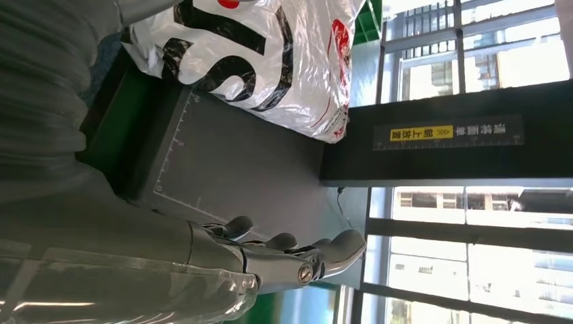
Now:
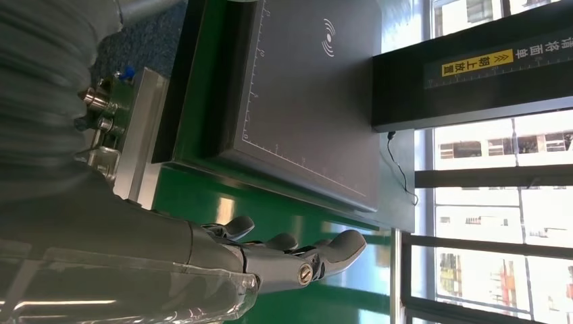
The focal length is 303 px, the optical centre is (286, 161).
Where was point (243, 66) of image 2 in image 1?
[171, 113]
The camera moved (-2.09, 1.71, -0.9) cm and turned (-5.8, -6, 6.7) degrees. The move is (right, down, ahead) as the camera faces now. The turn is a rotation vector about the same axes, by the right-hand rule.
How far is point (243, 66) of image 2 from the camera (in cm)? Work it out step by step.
Same point in image 1: (171, 113)
Lens distortion: small
With the camera's turn undone = (171, 113) rotated by (5.8, 6, -6.7) degrees = (198, 95)
Shift in x = 198 - 243 = -45 px
Pixels from centre = 198 - 286 = -88 px
Depth = (focal length · move right - pixels from centre · move ahead) / shift = (303 · (-2.09) - (-88) · (-0.9)) / (-45) = (-633.27 - 79.2) / (-45) = -712.47 / (-45) = 15.8 cm
